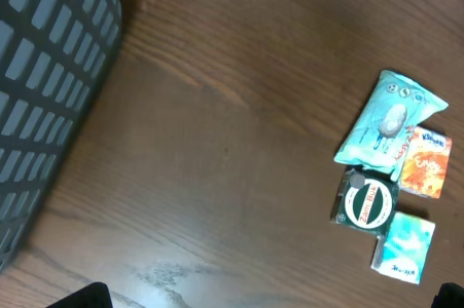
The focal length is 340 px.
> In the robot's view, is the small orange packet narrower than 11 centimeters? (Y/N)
Y
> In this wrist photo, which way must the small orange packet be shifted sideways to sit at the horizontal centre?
left
